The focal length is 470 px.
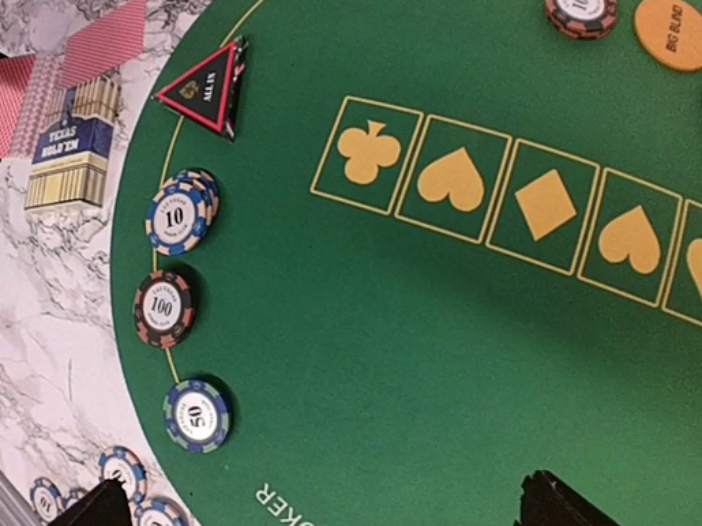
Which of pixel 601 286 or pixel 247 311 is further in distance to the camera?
pixel 247 311

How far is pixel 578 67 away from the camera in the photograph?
0.684 feet

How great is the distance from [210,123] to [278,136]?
0.040 m

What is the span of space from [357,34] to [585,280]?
0.574ft

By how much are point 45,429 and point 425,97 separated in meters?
0.325

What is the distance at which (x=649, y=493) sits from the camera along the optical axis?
0.172 m

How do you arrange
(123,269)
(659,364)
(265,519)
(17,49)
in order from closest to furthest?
(659,364), (265,519), (123,269), (17,49)

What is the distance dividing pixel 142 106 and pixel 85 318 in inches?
5.67

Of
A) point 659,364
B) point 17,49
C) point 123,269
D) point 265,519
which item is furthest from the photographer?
point 17,49

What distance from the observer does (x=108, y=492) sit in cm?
8.1

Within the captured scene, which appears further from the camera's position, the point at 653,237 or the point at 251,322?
the point at 251,322

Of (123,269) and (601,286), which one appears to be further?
(123,269)

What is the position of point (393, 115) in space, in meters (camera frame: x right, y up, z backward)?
(0.022, 0.075, -0.230)

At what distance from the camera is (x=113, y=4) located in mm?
307

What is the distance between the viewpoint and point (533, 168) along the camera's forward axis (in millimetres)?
209

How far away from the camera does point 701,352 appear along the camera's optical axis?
0.578 ft

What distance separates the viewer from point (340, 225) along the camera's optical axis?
0.229m

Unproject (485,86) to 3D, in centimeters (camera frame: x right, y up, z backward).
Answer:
(6.9, 8.9, -22.0)

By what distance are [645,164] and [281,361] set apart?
0.671 feet

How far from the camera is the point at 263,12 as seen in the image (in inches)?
10.31

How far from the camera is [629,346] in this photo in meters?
0.186

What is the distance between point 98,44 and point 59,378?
0.831 feet

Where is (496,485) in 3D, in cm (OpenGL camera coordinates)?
(6.8, -10.1, -19.3)
